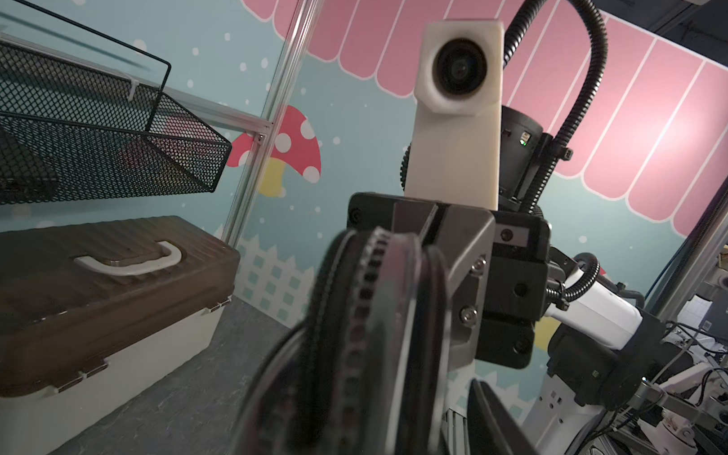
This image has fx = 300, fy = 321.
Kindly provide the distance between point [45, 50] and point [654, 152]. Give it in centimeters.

approx 99.8 centimeters

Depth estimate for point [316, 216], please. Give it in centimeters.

I'd estimate 82.2 centimeters.

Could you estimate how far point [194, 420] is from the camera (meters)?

I'd say 0.525 meters.

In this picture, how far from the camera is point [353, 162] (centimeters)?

Depth: 77.5 centimeters.

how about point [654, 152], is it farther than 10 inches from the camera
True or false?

true

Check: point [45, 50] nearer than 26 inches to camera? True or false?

true

